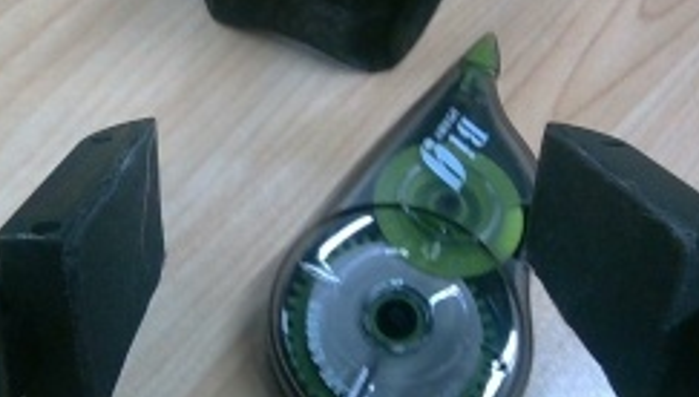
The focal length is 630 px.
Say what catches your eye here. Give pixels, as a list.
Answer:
- clear teardrop correction-tape dispenser (407, 300)

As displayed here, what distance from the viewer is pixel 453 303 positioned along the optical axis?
0.121m

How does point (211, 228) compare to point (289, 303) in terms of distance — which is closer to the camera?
point (289, 303)

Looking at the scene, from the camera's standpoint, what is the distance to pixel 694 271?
7.2 cm

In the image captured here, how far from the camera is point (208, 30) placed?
0.537 feet

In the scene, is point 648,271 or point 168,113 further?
point 168,113

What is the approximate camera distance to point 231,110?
153 millimetres

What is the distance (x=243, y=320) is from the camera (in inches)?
5.12

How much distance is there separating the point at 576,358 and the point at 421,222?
4.3cm

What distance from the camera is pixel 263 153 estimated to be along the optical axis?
148 millimetres

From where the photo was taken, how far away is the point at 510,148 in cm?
14.0

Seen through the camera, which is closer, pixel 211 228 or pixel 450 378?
pixel 450 378

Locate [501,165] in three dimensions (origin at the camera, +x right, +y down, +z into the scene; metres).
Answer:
(0.032, -0.007, 0.137)

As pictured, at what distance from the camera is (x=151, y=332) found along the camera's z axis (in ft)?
0.416

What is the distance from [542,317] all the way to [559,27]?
85 mm

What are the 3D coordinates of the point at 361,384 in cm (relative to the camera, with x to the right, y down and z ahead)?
(0.2, 3.2, 11.3)

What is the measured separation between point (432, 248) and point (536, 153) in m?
0.048

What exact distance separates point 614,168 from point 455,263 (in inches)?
1.73
